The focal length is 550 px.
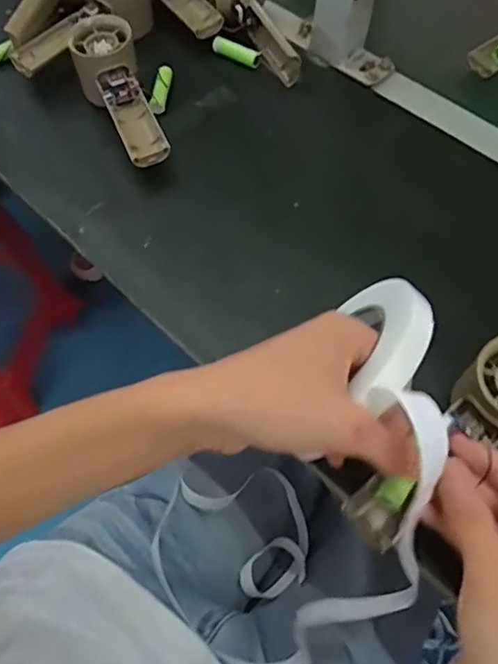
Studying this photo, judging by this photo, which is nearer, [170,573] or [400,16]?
[170,573]

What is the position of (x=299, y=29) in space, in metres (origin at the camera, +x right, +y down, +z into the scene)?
(0.049, -0.300, 0.565)

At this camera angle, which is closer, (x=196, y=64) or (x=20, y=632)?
(x=20, y=632)

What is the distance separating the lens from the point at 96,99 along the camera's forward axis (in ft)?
1.697

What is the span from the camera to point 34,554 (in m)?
0.455

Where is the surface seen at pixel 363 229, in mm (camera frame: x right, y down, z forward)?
(93, -84, 462)

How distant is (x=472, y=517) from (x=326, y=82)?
0.426m

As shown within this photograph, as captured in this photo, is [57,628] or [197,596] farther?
[197,596]

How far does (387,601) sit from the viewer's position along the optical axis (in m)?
0.316

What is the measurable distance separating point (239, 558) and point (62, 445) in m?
0.301

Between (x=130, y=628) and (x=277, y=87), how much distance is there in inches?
19.08

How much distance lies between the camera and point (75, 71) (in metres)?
0.507

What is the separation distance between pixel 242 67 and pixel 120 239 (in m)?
0.221

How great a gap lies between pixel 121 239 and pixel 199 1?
266 millimetres

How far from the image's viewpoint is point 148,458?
0.283 metres

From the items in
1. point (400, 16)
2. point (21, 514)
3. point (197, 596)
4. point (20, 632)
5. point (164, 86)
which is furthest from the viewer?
point (400, 16)

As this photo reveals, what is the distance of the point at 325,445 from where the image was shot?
261 millimetres

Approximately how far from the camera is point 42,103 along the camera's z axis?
522 millimetres

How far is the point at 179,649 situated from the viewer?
0.400 metres

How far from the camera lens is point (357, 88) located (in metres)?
0.531

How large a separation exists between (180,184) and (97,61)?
0.433ft

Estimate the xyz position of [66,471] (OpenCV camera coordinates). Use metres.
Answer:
(-0.095, 0.073, 0.279)

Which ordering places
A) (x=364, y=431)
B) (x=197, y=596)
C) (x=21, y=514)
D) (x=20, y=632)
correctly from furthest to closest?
(x=197, y=596)
(x=20, y=632)
(x=21, y=514)
(x=364, y=431)
